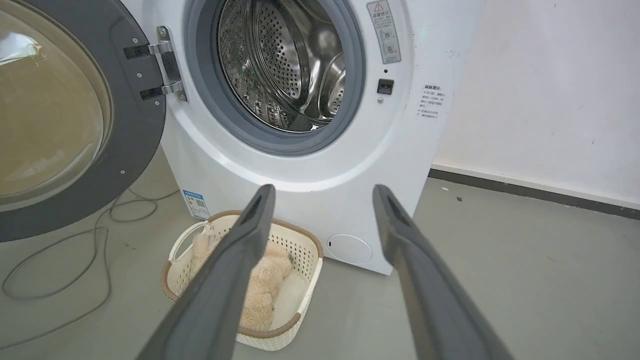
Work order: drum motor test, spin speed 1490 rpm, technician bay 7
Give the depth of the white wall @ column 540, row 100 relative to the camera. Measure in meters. 0.712
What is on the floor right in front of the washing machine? A basket
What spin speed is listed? 1490 rpm
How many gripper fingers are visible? Two
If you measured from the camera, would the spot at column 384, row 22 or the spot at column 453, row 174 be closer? spot at column 384, row 22
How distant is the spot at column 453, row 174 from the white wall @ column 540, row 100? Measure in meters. 0.350
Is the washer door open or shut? Open
